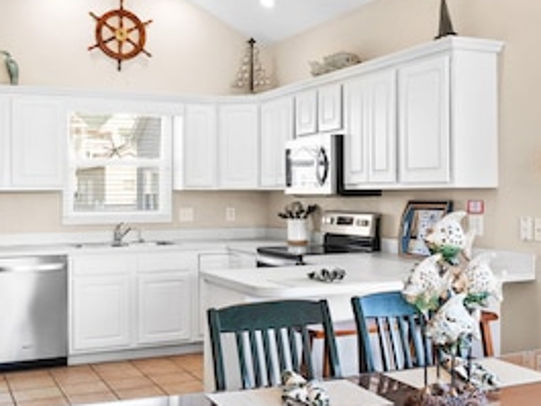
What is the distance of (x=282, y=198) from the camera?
22.7ft

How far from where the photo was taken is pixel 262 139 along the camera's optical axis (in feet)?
21.4

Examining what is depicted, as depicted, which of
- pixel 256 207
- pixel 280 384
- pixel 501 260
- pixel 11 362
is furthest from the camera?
pixel 256 207

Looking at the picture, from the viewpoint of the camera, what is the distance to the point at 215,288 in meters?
4.15

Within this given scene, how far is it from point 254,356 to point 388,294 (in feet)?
1.74

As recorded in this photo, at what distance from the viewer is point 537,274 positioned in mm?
3880

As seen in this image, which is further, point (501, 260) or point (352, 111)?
point (352, 111)

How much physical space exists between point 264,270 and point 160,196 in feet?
8.77

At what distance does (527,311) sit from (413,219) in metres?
1.13

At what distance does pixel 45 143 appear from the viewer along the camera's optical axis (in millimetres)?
6190

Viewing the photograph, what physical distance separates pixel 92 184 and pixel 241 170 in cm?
121

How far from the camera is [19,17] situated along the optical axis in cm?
635

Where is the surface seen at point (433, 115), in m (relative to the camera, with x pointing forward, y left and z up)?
(4.18, -0.87, 0.46)

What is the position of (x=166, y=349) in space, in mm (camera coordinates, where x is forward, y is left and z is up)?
(6356, 816, -1165)

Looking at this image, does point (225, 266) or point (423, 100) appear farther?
point (225, 266)

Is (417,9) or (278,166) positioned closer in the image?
(417,9)

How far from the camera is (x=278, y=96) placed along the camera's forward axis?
614 centimetres

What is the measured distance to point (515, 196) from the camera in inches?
159

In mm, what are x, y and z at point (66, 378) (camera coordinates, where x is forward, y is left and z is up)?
(5635, 1415, -1226)

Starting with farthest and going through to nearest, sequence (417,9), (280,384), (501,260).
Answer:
1. (417,9)
2. (501,260)
3. (280,384)

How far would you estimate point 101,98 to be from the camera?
6375mm

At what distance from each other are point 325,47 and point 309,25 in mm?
320

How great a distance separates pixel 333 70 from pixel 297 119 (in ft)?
1.94
